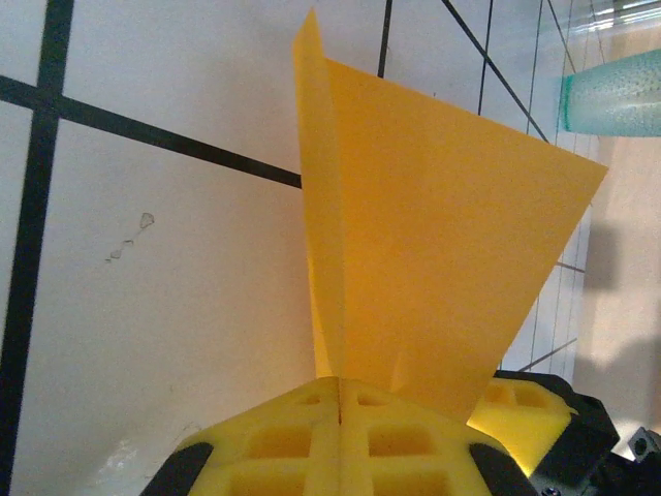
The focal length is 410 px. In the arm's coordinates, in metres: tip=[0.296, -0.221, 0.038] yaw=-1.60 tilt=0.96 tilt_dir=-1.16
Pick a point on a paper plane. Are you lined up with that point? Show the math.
Paper plane: at (434, 259)
Where the gripper would land if it went straight down: (248, 368)
Gap right in the image ≈ 0.036 m
Gap up in the image ≈ 0.029 m
Image right, in the arm's axes = (cos(yaw), sin(yaw)) = (cos(-1.60), sin(-1.60)) = (-0.029, -1.000)
Image up, in the arm's axes = (-sin(yaw), cos(yaw)) = (1.000, -0.029)
Move = gap right × image right + gap up × image up = 0.036 × (-0.029, -1.000) + 0.029 × (1.000, -0.029) = (0.028, -0.037) m
New position = tip + move = (0.296, -0.221) + (0.028, -0.037) = (0.324, -0.258) m
Length of the move = √(0.028² + (-0.037)²) = 0.046 m
Lined up (within 0.02 m)? 0.046 ≥ 0.02, so no
